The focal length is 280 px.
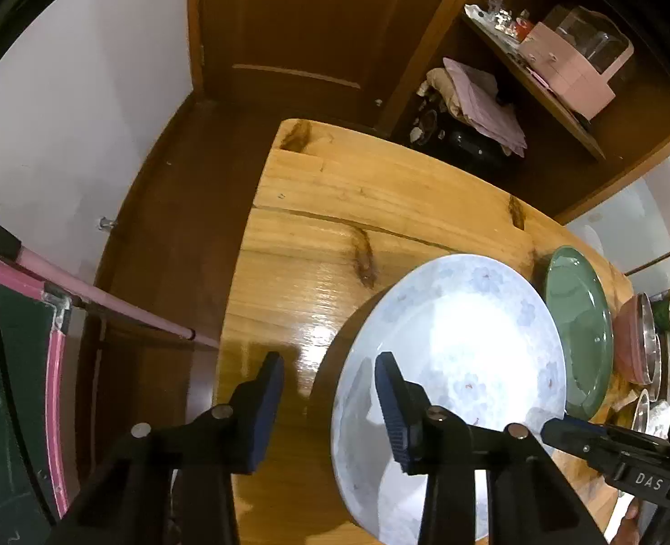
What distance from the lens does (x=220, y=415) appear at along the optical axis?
2.82 inches

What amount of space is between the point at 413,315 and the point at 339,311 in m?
0.04

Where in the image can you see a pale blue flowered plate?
(455, 345)

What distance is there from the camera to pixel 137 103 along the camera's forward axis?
0.59 m

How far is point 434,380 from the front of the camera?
0.14 metres

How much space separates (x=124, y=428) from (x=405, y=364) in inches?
34.85

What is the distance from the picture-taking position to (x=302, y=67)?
893mm

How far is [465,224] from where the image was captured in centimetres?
19.2

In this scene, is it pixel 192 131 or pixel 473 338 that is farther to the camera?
pixel 192 131

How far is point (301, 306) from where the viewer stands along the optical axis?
141 mm

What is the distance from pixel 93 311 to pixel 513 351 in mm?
922

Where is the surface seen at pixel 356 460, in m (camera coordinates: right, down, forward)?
(0.010, 0.083, 0.103)

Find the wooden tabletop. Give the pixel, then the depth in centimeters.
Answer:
(328,200), 16.7 centimeters

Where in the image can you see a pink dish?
[631,345]

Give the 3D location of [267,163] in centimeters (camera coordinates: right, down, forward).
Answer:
(-4.2, -7.1, 16.6)

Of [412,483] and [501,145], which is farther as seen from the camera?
[501,145]

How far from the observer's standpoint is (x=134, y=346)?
652 mm

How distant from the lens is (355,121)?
1136 millimetres

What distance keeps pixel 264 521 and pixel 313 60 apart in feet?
4.03

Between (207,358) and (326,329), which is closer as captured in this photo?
(326,329)
